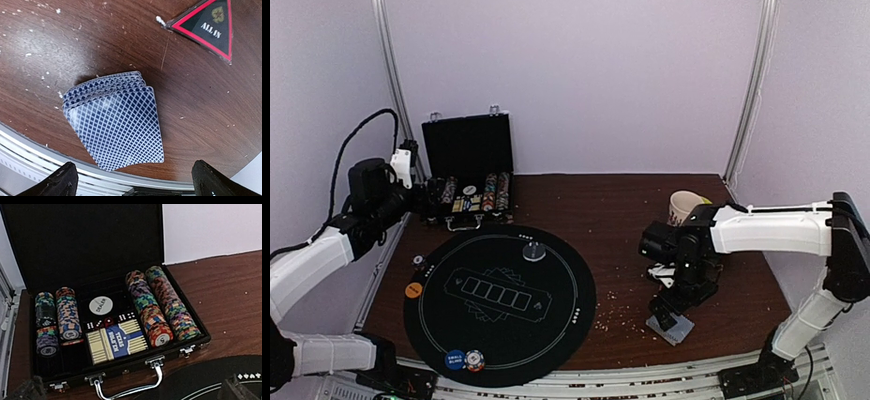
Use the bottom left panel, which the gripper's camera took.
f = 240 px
Query: tcp to the black hinged case near (87, 237) along the approach axis, how far
(in mm)
Result: approx. 366 mm
Query: Looking at the gripper, is the black hinged case near (87, 237) off to its left or its right?
Result: left
